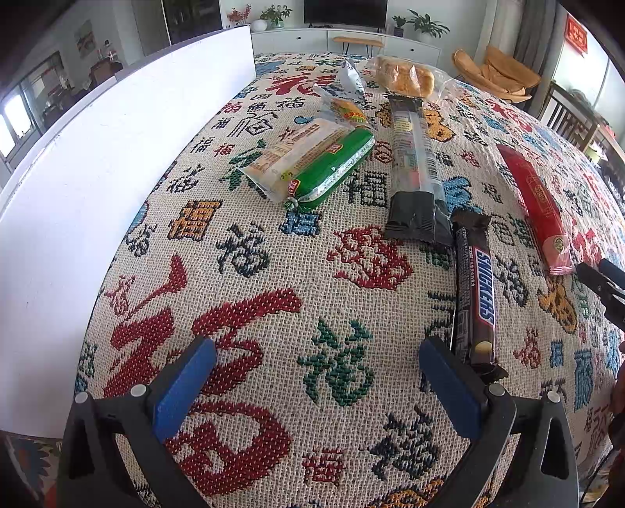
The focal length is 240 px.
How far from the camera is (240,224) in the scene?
5.67 inches

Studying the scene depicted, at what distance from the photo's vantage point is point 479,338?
9.2cm

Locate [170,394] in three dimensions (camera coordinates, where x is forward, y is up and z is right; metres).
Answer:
(0.063, -0.043, -0.050)

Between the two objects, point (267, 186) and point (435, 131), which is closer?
point (267, 186)

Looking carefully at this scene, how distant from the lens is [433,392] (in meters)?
0.097

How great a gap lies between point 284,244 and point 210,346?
69mm

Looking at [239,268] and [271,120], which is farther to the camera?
[271,120]

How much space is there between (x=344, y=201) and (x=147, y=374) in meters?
0.159

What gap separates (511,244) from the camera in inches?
5.42

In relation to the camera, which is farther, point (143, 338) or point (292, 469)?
point (143, 338)

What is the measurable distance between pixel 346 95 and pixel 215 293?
0.261 meters

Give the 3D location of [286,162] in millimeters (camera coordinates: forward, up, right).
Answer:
(148, 71, -19)

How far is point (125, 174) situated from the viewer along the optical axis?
0.127 metres

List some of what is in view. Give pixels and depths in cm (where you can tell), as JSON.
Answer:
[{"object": "white box", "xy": [98, 164]}, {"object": "patterned cloth", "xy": [274, 297], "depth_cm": 12.1}]

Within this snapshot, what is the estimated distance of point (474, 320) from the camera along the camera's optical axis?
9.7cm

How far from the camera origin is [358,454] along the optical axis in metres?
0.085

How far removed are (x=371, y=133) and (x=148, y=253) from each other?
0.605 ft

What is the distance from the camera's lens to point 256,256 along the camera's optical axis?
0.437 feet
